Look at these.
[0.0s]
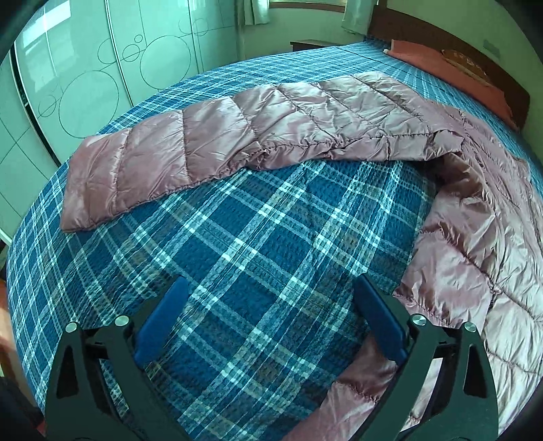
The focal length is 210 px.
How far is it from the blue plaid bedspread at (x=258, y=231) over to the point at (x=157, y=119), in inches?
Somewhere around 7.4 in.
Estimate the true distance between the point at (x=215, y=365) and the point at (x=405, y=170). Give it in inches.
roughly 7.9 in
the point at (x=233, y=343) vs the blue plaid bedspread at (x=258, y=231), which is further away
The blue plaid bedspread at (x=258, y=231) lies farther out.
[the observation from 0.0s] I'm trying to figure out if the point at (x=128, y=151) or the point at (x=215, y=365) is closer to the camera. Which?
That would be the point at (x=215, y=365).
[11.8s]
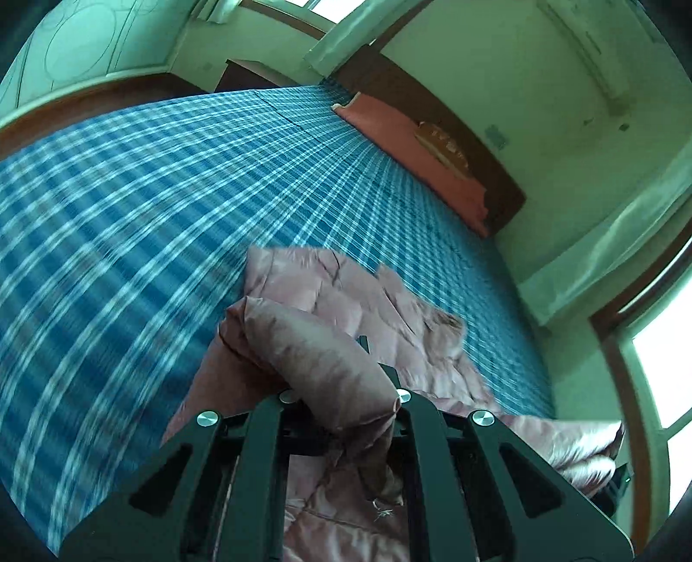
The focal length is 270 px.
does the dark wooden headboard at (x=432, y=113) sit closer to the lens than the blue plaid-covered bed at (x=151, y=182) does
no
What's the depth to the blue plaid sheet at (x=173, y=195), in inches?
Around 10.1 in.
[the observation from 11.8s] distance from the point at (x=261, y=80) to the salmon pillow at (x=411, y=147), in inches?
It comes to 34.8 in.
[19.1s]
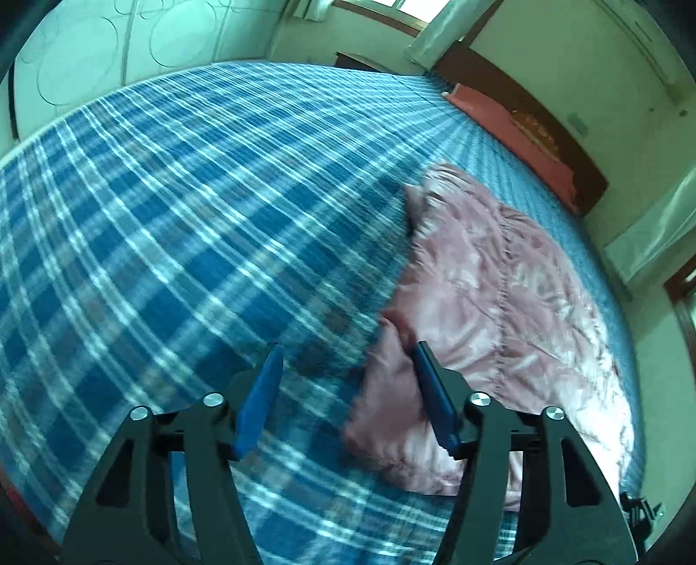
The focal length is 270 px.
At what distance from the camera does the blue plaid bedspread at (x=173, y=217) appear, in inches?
That's 5.0 in.
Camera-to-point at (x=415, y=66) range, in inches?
It's about 51.8 in away.
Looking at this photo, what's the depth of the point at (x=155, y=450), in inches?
2.0 in or so.
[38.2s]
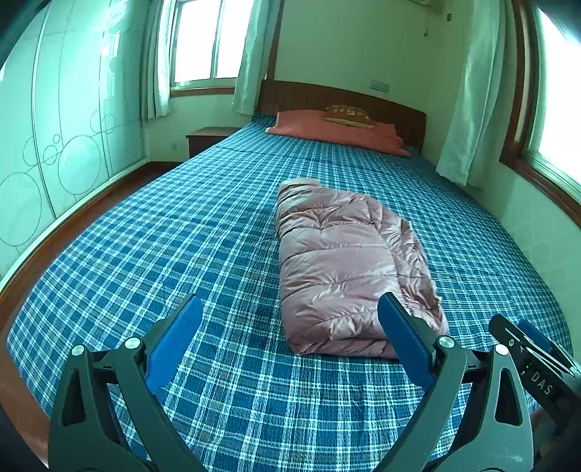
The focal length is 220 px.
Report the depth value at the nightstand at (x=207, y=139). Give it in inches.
Close to 62.3 in.
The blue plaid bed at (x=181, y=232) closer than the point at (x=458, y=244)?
yes
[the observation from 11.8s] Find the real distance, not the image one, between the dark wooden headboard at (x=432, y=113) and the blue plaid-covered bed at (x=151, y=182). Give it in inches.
Estimated: 61.8 in.
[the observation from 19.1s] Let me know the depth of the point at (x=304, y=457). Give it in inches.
3.8 in from the camera.
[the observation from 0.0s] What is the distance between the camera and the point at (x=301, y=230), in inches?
Roughly 4.9 in.
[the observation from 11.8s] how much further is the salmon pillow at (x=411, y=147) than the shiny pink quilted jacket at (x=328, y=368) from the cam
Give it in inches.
My estimate is 40.3 in.
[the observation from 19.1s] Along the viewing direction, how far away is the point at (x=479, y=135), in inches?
Roughly 31.6 in.
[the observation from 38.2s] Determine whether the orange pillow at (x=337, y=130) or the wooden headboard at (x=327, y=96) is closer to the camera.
The orange pillow, I think.
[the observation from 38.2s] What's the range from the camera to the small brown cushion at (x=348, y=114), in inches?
52.1 in from the camera.
